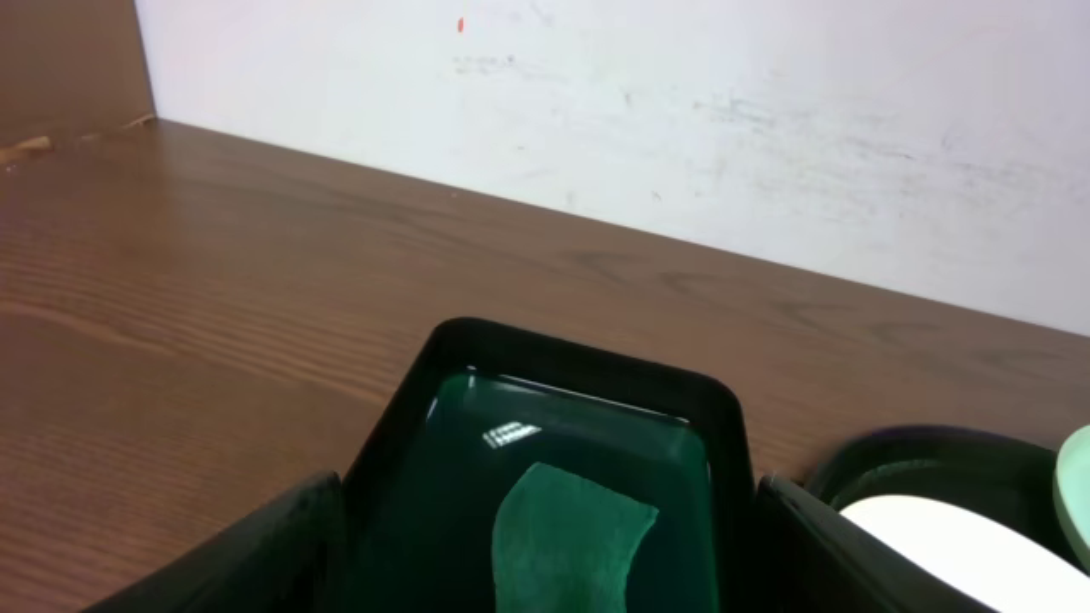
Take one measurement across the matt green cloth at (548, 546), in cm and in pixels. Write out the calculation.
Real span ≈ 6.1 cm
Edges: (494, 528), (628, 574)
Span in the image = √((628 - 494)² + (574 - 528)²) = 142 px
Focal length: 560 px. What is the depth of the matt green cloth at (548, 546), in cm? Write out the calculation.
Depth = focal length · real span / span in the image = 560 · 6.1 / 142 = 24.1 cm
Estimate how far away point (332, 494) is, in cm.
8.6
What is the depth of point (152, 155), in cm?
55.5
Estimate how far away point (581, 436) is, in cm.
33.4
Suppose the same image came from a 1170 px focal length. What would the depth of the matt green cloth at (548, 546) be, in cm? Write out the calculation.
Depth = focal length · real span / span in the image = 1170 · 6.1 / 142 = 50.3 cm
